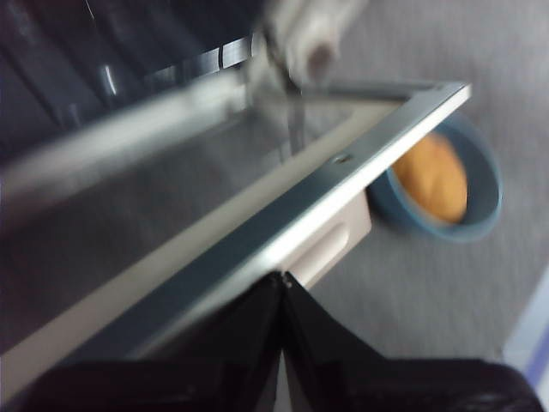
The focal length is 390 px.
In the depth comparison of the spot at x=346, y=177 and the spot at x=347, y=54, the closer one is the spot at x=346, y=177.
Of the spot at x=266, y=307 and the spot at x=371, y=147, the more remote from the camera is the spot at x=371, y=147.
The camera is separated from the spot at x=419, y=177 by 13 inches.
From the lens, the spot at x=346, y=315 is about 12 inches away.
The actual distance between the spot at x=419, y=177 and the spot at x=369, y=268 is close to 4 inches.
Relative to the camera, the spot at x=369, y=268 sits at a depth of 13 inches.
